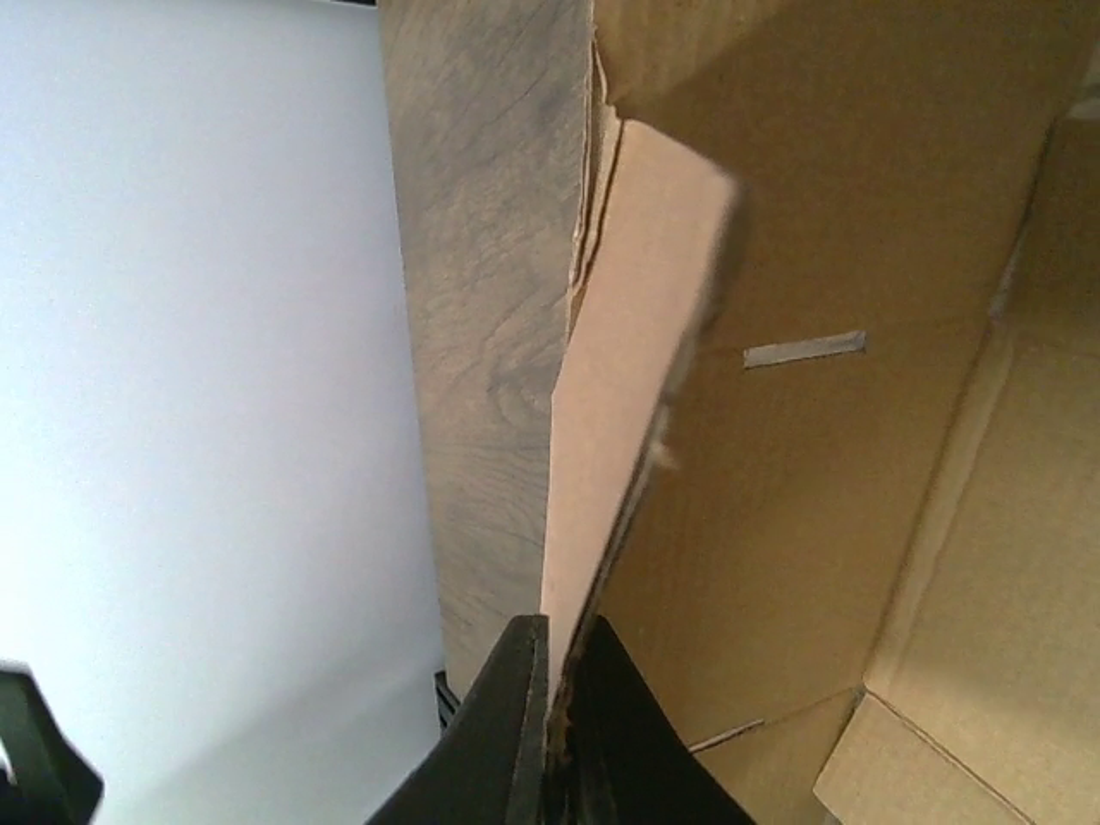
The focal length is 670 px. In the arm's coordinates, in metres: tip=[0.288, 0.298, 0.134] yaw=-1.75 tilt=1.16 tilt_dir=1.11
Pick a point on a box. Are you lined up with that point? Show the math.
Box: pixel (822, 506)
Where the gripper would land if lowered straight down: (1045, 537)
Error right in the picture ~ -0.023 m
Error up in the picture ~ 0.005 m
Picture right, in the arm's axes = (cos(yaw), sin(yaw)) = (cos(-1.75), sin(-1.75)) = (-0.178, -0.984)
Picture up, in the arm's axes = (-sin(yaw), cos(yaw)) = (0.984, -0.178)
Move = error right * picture right + error up * picture up = -0.023 * (-0.178, -0.984) + 0.005 * (0.984, -0.178) = (0.009, 0.022) m
Goal = tip + move = (0.288, 0.298) + (0.009, 0.022) = (0.297, 0.320) m
Length of the move = sqrt(0.009**2 + 0.022**2) = 0.024 m
Lined up (within 0.02 m)? 0.024 >= 0.02, so no
